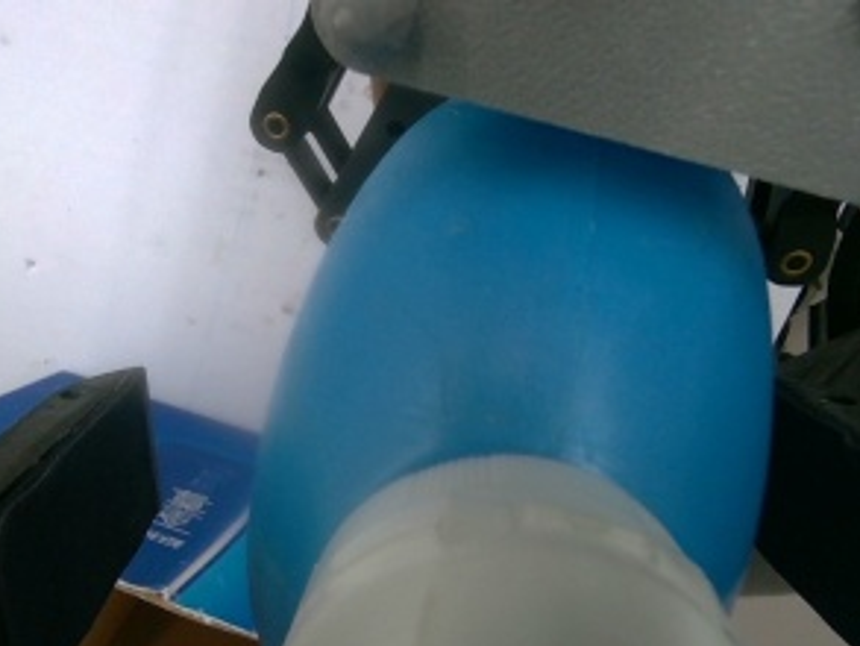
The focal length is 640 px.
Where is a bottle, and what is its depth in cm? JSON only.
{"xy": [512, 477], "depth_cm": 6.0}
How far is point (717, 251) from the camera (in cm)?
7.9
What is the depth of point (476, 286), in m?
0.073
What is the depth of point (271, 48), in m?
0.333
